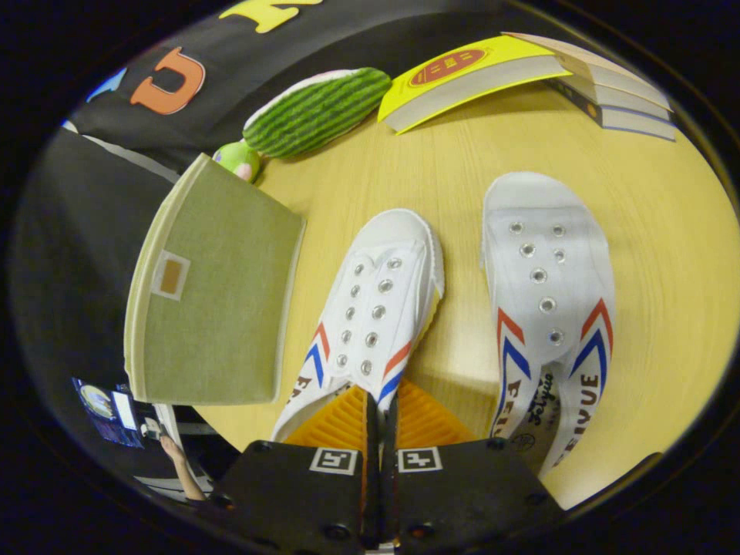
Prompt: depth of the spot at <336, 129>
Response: The spot at <336, 129> sits about 328 millimetres away.

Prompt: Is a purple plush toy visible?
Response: No.

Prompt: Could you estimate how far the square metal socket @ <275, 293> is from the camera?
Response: I can't find the square metal socket in this picture.

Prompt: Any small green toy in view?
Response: Yes.

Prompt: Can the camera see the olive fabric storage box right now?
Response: Yes.

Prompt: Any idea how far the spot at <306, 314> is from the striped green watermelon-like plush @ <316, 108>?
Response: ~338 millimetres

